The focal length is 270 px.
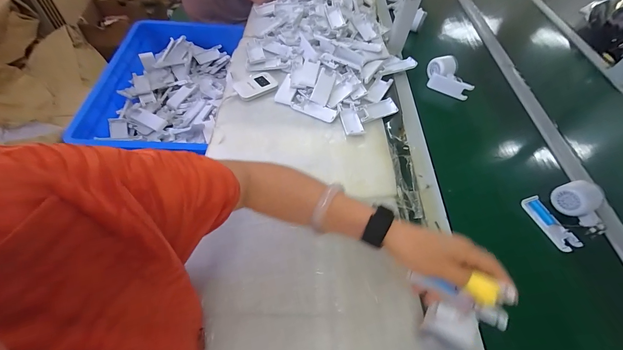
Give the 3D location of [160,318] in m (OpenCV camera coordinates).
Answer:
(-0.123, 0.117, 0.219)

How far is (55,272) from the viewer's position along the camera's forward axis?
5.73 inches

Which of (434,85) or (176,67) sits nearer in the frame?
(434,85)

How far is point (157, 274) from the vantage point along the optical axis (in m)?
0.212

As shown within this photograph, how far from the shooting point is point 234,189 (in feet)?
0.963

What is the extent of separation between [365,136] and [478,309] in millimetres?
346

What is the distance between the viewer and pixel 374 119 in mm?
591

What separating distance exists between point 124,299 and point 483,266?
329mm

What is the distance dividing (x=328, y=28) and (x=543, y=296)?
85.2 cm

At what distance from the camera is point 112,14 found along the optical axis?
1.887 metres

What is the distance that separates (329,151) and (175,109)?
20.41 inches

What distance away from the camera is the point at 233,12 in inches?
39.17

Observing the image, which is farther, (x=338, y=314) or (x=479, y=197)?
(x=479, y=197)

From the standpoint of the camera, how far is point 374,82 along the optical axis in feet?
2.195

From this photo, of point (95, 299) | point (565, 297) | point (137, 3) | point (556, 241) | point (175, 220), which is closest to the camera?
point (95, 299)

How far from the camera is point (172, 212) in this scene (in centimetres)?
21.5

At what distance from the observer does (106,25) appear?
1.780m

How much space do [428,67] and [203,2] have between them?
0.830 m

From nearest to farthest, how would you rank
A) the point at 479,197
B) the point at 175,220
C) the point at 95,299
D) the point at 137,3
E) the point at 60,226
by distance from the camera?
1. the point at 60,226
2. the point at 95,299
3. the point at 175,220
4. the point at 479,197
5. the point at 137,3

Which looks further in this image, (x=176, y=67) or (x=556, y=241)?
(x=176, y=67)

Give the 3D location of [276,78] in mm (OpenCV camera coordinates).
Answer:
(-84, -233, 646)

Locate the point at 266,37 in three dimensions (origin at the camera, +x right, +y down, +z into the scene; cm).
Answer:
(-12.0, -36.4, 71.2)

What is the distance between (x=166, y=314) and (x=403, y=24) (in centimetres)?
81.6
